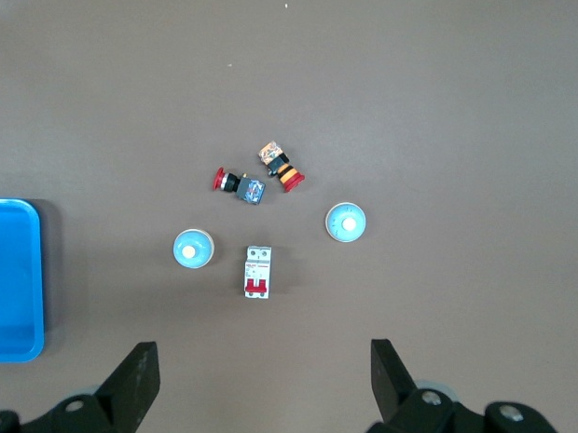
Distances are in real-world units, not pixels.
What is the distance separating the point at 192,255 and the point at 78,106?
0.303 metres

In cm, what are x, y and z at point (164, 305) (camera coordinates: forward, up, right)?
(59.8, -14.9, -20.7)

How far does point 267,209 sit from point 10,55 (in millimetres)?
473

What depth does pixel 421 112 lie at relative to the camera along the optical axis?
577 mm

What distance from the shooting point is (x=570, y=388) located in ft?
2.025

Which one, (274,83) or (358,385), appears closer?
(274,83)

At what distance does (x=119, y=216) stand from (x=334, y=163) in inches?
14.14

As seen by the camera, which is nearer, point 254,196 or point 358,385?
point 254,196

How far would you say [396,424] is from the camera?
9.0 centimetres

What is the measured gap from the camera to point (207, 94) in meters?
0.572

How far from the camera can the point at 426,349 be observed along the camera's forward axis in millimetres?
609

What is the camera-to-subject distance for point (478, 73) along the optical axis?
57.3 centimetres

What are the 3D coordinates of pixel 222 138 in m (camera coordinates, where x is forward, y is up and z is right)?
(0.577, 0.126, -0.107)

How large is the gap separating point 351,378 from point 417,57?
1.774ft

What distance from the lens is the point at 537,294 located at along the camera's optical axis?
1.980 feet

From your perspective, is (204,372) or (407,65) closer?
(407,65)

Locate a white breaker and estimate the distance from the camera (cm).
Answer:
(257, 273), 53.1 cm

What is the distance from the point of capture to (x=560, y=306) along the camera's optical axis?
0.606 meters
